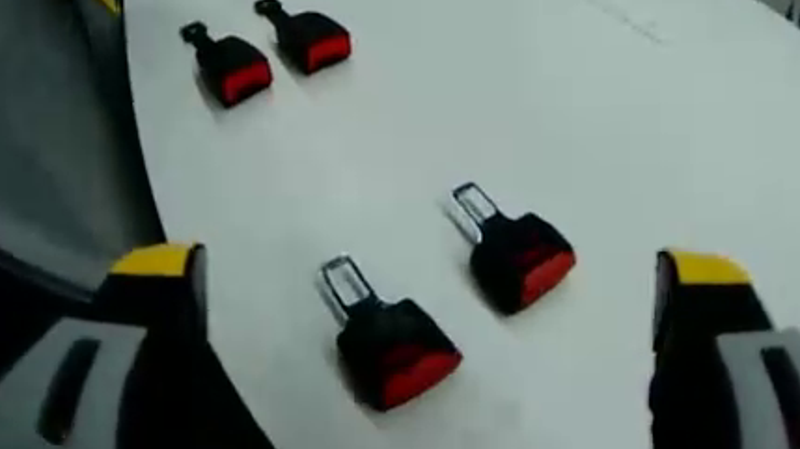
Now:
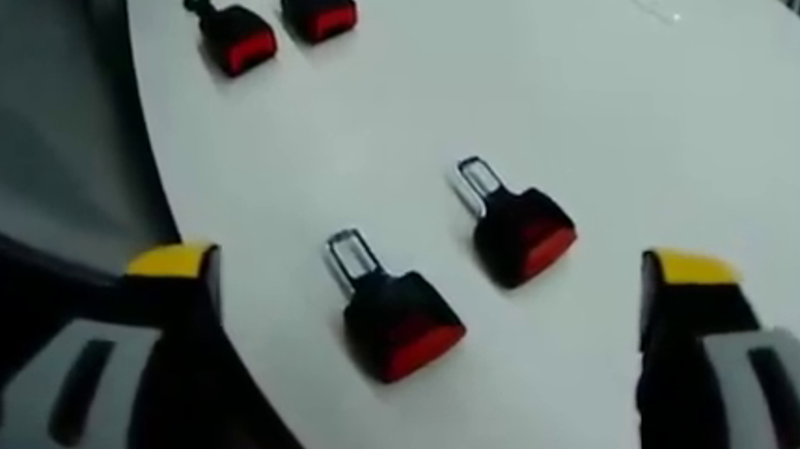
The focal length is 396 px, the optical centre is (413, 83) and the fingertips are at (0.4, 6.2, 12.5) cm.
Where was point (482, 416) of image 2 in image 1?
[479, 443]
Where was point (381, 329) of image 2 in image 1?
[376, 357]
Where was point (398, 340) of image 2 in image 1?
[392, 367]
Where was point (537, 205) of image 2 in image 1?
[535, 230]
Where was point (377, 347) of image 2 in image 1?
[371, 375]
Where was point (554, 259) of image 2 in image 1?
[553, 285]
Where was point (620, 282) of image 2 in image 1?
[621, 303]
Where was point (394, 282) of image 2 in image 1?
[388, 309]
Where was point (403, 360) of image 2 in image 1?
[398, 388]
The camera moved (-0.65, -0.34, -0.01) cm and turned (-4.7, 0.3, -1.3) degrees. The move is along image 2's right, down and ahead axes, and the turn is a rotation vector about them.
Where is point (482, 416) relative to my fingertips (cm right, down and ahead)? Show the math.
In image 1: (479, 443)
Lens distortion: too large to triangulate
Estimated depth ≈ 15.2 cm
Right of the camera ≈ 3.6 cm
Down from the camera ≈ 17.6 cm
From the fingertips = (right, down, depth) - fingertips = (3.6, 17.6, 15.2) - (0.4, 6.2, 12.5) = (3.2, 11.4, 2.7) cm
Is that point where the fingertips would close? no
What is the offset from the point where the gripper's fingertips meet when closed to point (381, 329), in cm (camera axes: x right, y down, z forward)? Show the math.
In image 1: (376, 357)
Lens distortion: too large to triangulate
Estimated depth ≈ 16.2 cm
Right of the camera ≈ -1.5 cm
Down from the camera ≈ 11.7 cm
From the fingertips = (right, down, depth) - fingertips = (-1.5, 11.7, 16.2) - (0.4, 6.2, 12.5) = (-1.9, 5.5, 3.7) cm
Is that point where the fingertips would close? no
